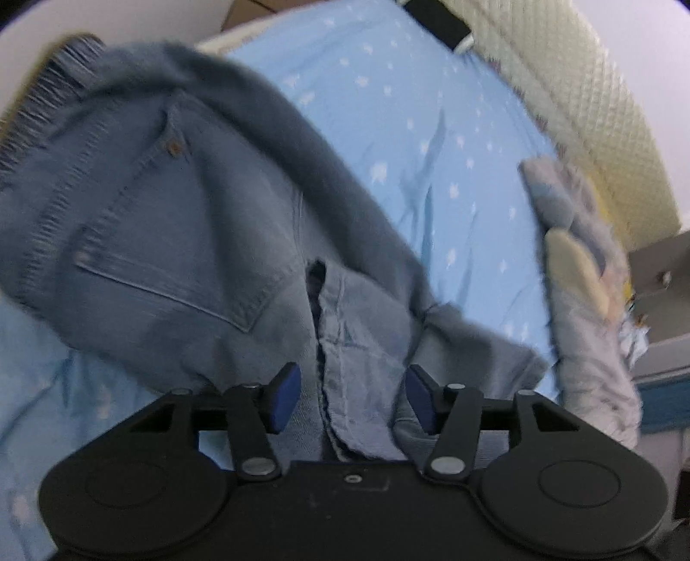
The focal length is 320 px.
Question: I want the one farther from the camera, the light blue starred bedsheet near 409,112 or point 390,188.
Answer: light blue starred bedsheet near 409,112

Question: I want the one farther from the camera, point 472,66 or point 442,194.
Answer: point 472,66

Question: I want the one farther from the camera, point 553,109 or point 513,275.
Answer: point 553,109

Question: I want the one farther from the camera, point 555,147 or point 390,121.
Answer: point 555,147

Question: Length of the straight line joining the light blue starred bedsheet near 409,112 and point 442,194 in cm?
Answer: 17.2

